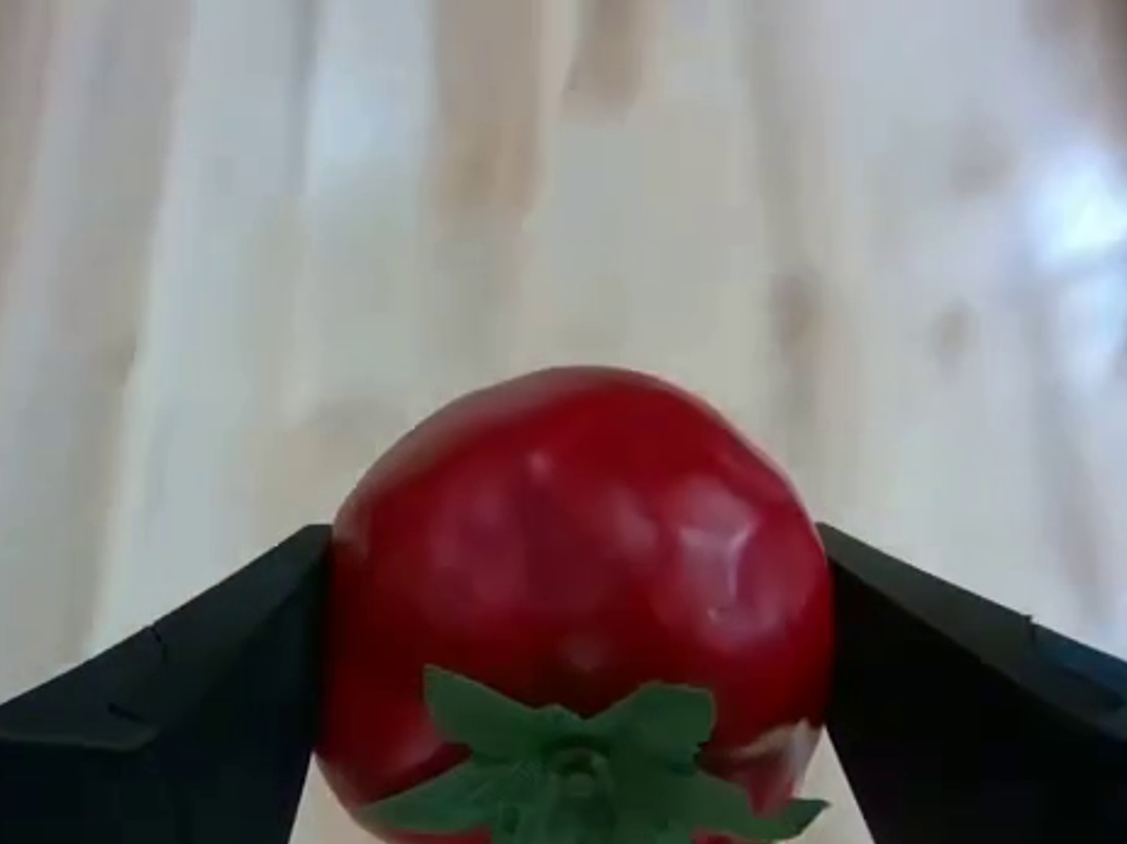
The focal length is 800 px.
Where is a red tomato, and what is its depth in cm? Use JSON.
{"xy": [574, 613], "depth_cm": 7.9}
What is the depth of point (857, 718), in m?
0.09
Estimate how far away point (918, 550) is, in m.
0.29
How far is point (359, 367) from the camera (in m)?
0.27
